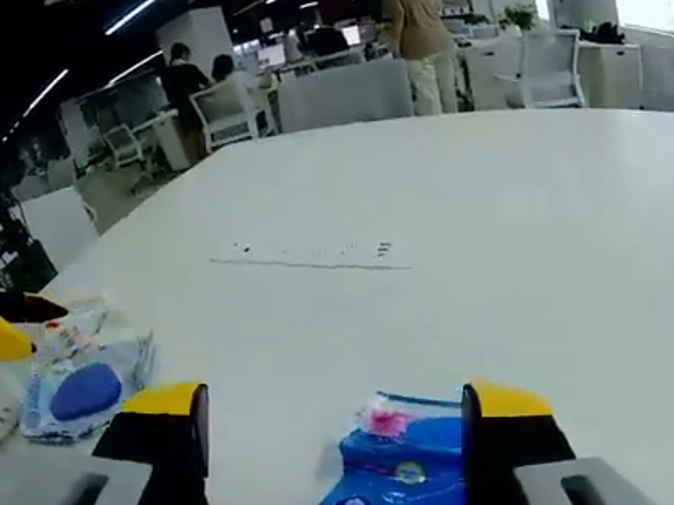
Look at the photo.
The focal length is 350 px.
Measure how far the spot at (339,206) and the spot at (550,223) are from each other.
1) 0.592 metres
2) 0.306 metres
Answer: 2
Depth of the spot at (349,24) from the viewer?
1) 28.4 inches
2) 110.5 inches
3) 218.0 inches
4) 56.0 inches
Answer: 2
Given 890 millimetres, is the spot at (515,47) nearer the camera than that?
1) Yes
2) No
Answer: 2
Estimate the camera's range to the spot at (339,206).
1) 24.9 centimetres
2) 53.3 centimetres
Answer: 2
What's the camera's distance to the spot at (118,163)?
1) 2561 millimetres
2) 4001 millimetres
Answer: 2
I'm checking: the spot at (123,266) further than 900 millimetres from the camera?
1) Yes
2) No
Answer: 2
